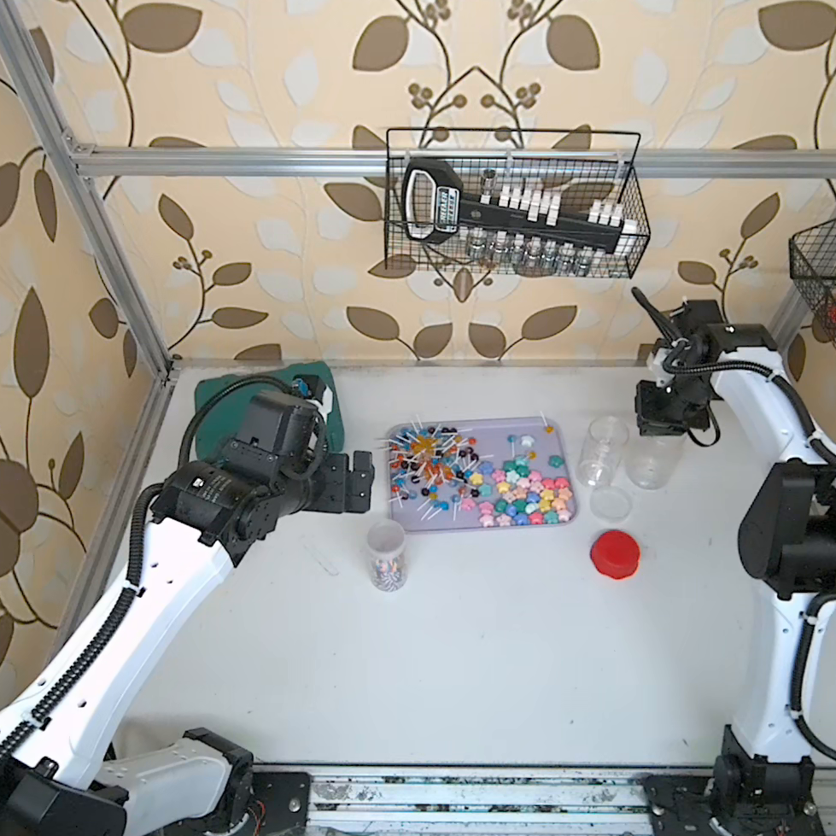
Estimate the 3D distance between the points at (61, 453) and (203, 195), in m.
0.457
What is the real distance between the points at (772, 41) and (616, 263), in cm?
33.6
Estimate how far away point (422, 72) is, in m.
0.846
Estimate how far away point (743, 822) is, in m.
0.687
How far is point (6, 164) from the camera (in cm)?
82.5
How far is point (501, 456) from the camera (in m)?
1.080
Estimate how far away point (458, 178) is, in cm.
84.7
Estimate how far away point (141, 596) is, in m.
0.451
